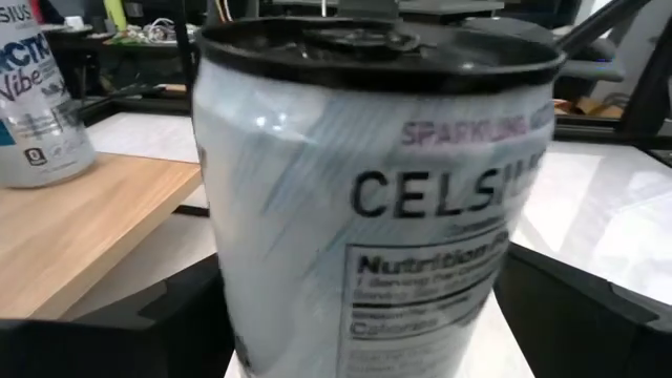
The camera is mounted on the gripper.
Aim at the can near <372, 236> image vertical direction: up
